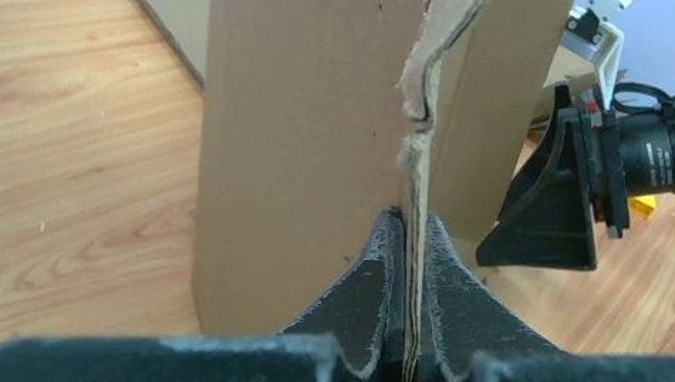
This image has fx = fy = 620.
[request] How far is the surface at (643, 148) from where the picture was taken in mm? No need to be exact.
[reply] 364 millimeters
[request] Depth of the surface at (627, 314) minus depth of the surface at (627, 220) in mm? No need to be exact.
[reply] 122 millimeters
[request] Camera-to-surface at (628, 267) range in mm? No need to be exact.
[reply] 538 millimeters
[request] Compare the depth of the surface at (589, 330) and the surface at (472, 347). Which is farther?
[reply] the surface at (589, 330)
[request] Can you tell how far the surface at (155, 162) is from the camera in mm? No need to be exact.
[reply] 490 millimeters
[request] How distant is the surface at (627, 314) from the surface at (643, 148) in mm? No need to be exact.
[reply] 193 millimeters
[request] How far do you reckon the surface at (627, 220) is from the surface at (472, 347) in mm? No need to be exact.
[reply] 345 millimeters
